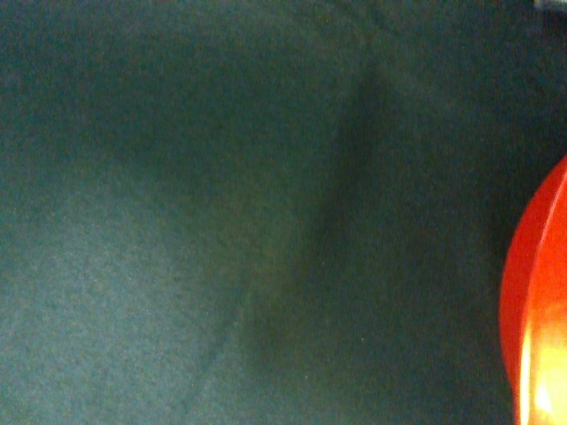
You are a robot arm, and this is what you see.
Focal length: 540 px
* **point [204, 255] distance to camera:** 19.3 cm.
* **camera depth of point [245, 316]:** 19.3 cm.
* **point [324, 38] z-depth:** 19.2 cm.
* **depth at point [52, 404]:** 19.5 cm.
